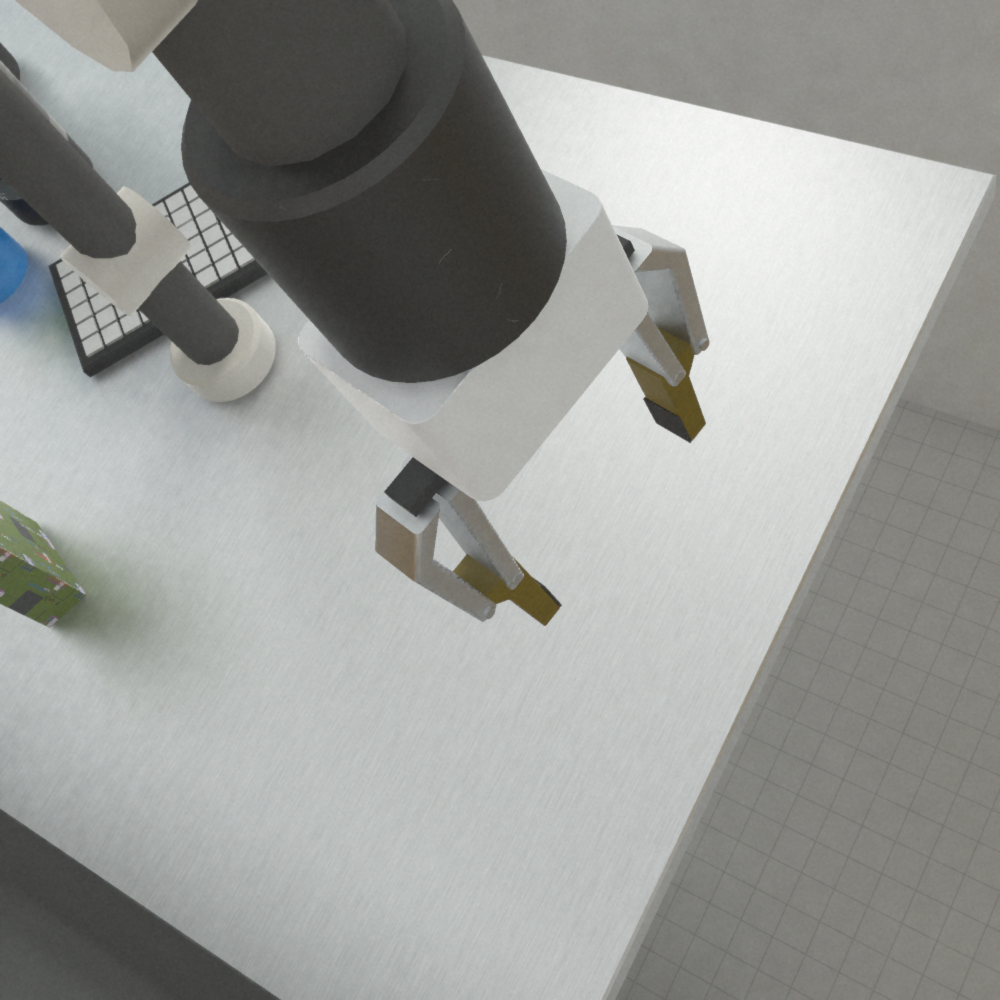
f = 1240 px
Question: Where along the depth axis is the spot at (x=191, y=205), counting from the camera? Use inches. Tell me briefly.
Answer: Somewhere near 42.6 inches.

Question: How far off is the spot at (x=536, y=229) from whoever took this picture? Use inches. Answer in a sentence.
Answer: I'd say 12.1 inches.

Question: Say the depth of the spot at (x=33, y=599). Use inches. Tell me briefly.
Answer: Maybe 36.9 inches.

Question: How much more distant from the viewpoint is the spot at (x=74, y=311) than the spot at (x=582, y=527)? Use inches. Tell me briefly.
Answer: Around 7.9 inches deeper.

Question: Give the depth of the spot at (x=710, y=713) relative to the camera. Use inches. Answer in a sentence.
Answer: Its depth is about 31.3 inches.

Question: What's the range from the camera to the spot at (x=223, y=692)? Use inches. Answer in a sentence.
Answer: It's about 35.6 inches away.

